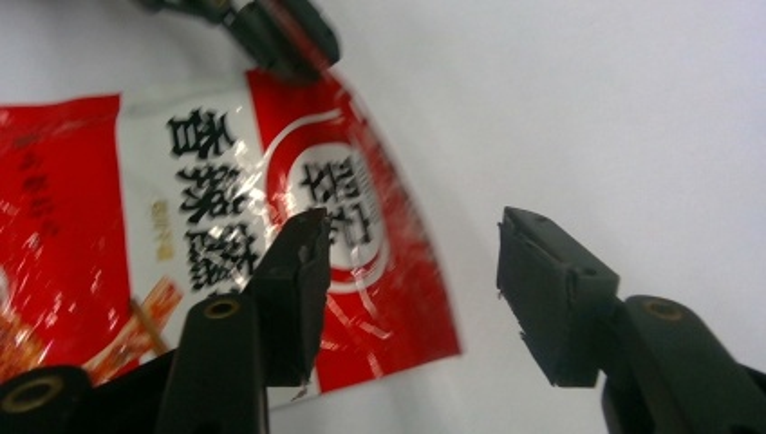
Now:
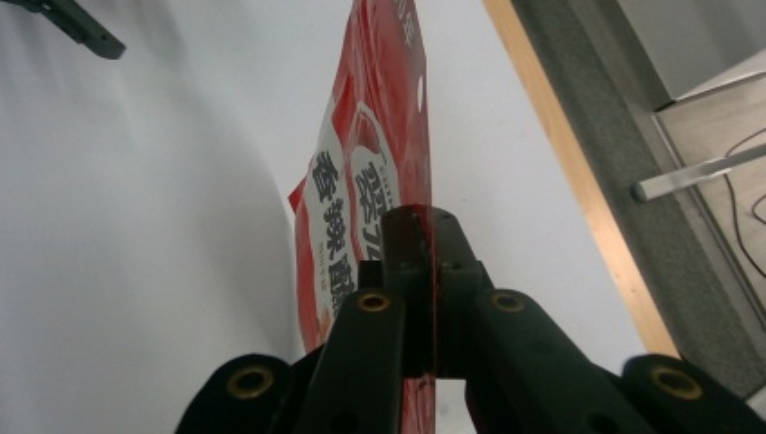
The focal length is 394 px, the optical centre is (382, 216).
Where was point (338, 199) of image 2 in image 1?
moved
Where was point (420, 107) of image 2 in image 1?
moved
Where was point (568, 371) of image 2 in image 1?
on the gripper
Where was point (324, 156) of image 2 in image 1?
moved
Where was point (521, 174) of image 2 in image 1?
out of view
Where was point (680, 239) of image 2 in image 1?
out of view
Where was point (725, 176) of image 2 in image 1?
out of view
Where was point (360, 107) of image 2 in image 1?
moved
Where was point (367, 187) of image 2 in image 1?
moved
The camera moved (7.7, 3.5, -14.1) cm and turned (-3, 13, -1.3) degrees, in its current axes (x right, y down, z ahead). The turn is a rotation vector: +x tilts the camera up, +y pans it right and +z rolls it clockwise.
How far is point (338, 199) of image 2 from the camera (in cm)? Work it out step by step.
Same point in image 1: it moved, so can't triangulate
Depth ≈ 17.9 cm
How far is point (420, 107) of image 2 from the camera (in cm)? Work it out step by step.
Same point in image 1: it moved, so can't triangulate
Depth ≈ 9.3 cm
